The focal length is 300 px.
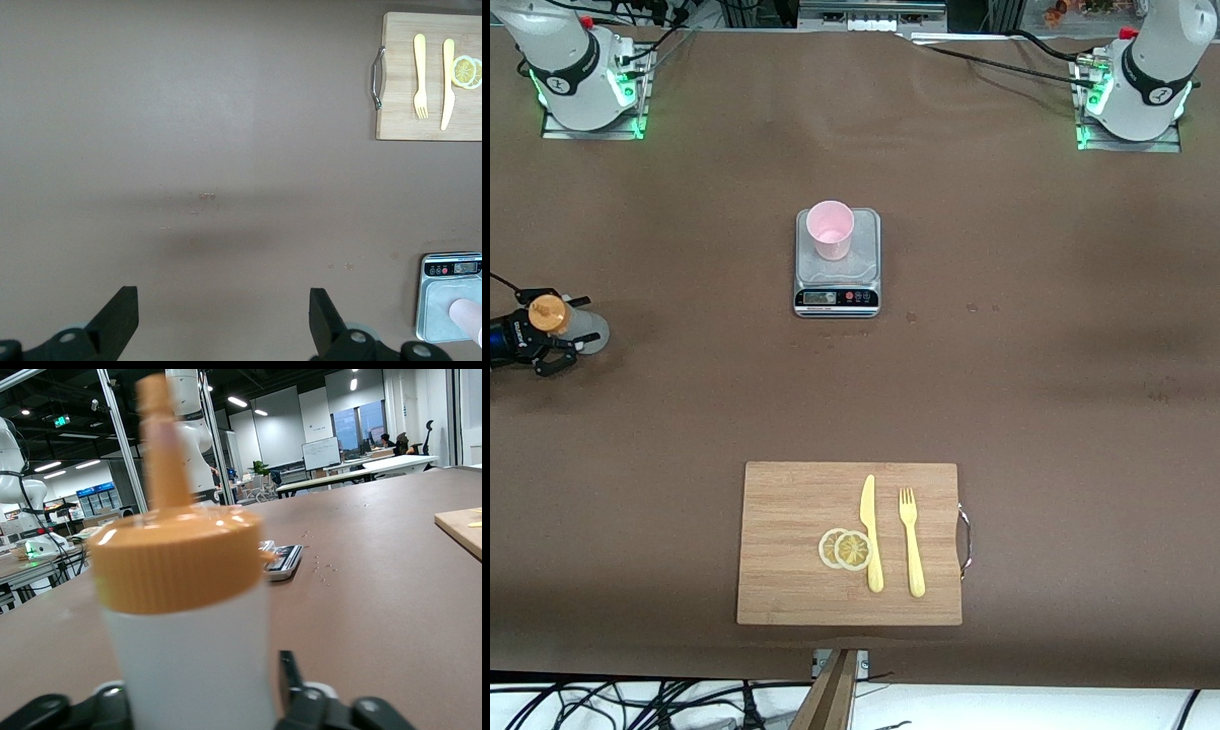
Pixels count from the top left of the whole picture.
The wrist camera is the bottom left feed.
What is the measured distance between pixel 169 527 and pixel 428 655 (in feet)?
0.815

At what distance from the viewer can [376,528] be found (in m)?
0.659

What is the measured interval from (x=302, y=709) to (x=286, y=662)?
0.117 ft

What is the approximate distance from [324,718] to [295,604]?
0.284m

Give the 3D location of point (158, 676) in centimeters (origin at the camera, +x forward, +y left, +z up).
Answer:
(8.9, 2.5, -3.8)

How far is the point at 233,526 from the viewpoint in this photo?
0.088m

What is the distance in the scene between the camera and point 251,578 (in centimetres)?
9.3

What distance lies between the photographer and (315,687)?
4.57 inches

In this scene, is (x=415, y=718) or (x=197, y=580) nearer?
(x=197, y=580)

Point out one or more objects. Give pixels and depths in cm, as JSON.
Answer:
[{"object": "bottle", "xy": [186, 663], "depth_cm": 8.8}]

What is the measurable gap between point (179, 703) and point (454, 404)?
2135 mm

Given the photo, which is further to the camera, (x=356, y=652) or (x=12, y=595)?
(x=12, y=595)

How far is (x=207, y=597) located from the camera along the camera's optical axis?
8.5 centimetres

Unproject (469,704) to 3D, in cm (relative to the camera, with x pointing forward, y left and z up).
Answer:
(18.9, -14.5, -9.9)

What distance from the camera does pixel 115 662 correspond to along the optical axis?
0.341 meters

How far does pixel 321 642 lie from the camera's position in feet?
0.950

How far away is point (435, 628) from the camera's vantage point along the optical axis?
272mm

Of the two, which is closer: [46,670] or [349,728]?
[349,728]
